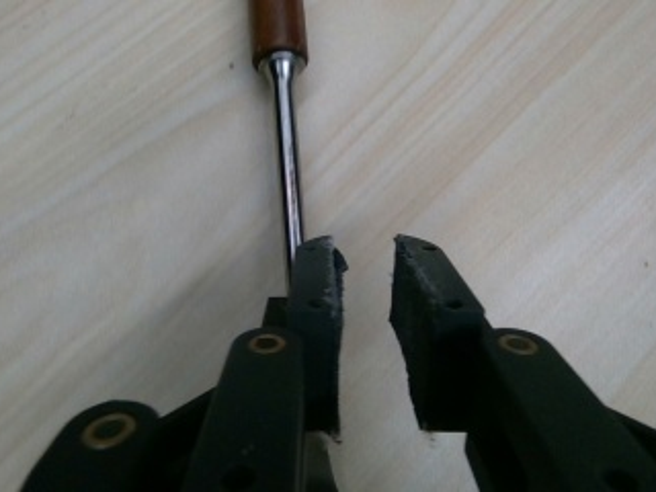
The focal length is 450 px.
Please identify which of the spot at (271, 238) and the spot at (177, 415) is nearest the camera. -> The spot at (177, 415) is closer.
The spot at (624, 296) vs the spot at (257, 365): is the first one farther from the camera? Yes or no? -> Yes.
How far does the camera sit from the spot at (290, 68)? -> It's about 134 mm away.
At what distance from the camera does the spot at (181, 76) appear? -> Roughly 143 mm from the viewpoint.
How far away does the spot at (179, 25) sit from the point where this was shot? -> About 146 mm from the camera.
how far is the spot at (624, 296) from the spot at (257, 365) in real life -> It comes to 132 mm.
